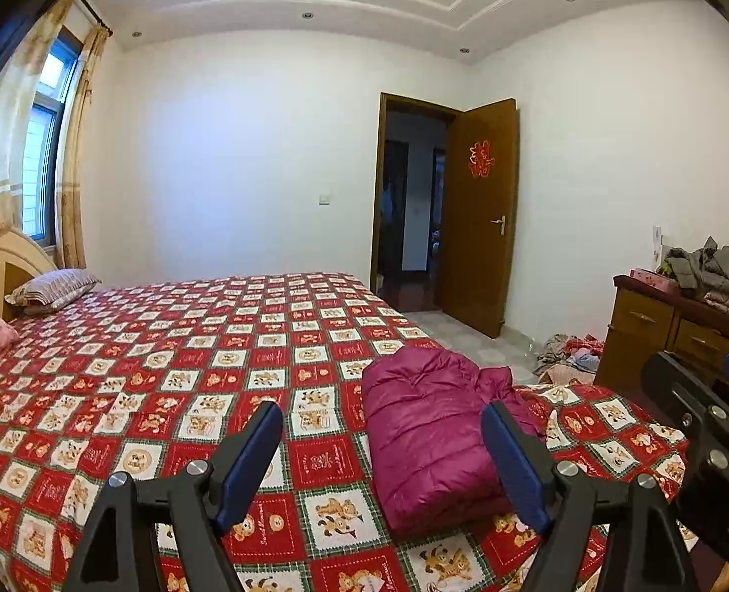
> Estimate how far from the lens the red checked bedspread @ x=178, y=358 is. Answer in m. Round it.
roughly 0.65 m
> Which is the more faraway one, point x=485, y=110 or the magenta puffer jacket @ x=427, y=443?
point x=485, y=110
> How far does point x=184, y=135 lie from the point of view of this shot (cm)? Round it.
roughly 185 cm
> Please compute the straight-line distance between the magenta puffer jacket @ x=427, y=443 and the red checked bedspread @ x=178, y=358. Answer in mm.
roughly 630 mm
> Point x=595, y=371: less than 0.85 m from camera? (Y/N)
N
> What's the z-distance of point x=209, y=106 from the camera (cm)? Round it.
roughly 186 cm
